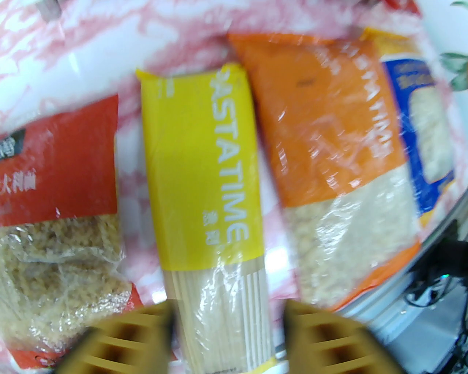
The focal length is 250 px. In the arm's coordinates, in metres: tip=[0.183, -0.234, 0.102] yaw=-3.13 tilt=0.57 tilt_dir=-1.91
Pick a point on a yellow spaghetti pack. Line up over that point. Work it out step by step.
Yellow spaghetti pack: pixel (200, 138)
Spot straight below the gripper: (192, 263)
Offset right in the image: about 0.005 m
Offset up in the image: about 0.083 m
Image right, in the arm's axes = (cos(yaw), sin(yaw)) = (cos(-3.13), sin(-3.13)) = (-1.000, -0.012)
Image up, in the arm's axes = (-sin(yaw), cos(yaw)) = (0.012, -1.000)
Move = offset right * image right + offset up * image up = 0.005 * (-1.000, -0.012) + 0.083 * (0.012, -1.000) = (-0.004, -0.083) m
Goal = tip + move = (0.183, -0.234) + (-0.004, -0.083) = (0.179, -0.317) m
Length of the move = sqrt((-0.004)^2 + (-0.083)^2) = 0.083 m
Lined up already (within 0.02 m)? 0.083 >= 0.02, so no
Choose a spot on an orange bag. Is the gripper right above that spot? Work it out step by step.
Orange bag: pixel (327, 112)
Spot straight below the gripper: (192, 263)
Offset right in the image: about 0.096 m
Offset up in the image: about 0.108 m
Image right, in the arm's axes = (cos(yaw), sin(yaw)) = (cos(-3.13), sin(-3.13)) = (-1.000, -0.012)
Image up, in the arm's axes = (-sin(yaw), cos(yaw)) = (0.012, -1.000)
Move = offset right * image right + offset up * image up = 0.096 * (-1.000, -0.012) + 0.108 * (0.012, -1.000) = (-0.095, -0.109) m
Goal = tip + move = (0.183, -0.234) + (-0.095, -0.109) = (0.088, -0.343) m
Length of the move = sqrt((-0.095)^2 + (-0.109)^2) = 0.145 m
Lined up (within 0.02 m)? 0.145 >= 0.02, so no
